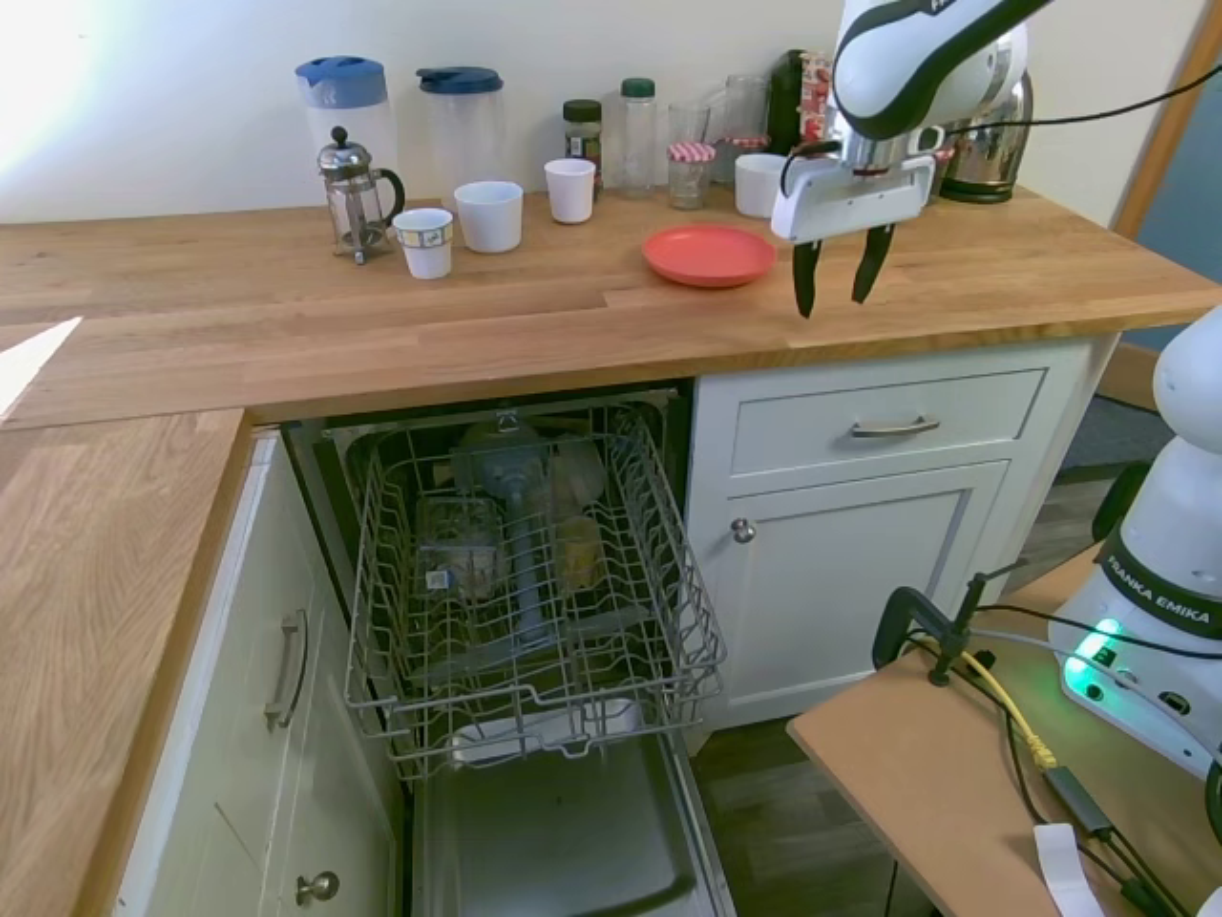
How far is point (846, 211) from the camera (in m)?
0.795
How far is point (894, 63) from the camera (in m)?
0.588
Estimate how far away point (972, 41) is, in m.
0.549
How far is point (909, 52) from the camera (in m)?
0.579
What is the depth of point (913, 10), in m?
0.569
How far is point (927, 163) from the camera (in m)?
0.806
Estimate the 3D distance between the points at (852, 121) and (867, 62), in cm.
4.9
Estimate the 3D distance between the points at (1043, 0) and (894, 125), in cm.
12.7
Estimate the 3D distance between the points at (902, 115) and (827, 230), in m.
0.192
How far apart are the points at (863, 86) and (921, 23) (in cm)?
5.8
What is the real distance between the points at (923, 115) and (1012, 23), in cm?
9.0
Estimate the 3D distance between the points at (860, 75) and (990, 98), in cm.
13.3
